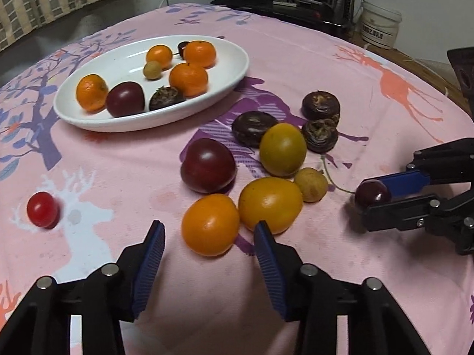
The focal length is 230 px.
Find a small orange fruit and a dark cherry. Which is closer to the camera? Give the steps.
Small orange fruit: pixel (210, 223), depth ≈ 12.5 cm
Dark cherry: pixel (208, 168), depth ≈ 15.1 cm
Comparison: 12.5 < 15.1
Closer: small orange fruit
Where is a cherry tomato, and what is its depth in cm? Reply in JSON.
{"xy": [41, 208], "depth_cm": 14.8}
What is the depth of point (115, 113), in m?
0.203
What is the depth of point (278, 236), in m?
0.143
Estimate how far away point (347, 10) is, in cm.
90.2
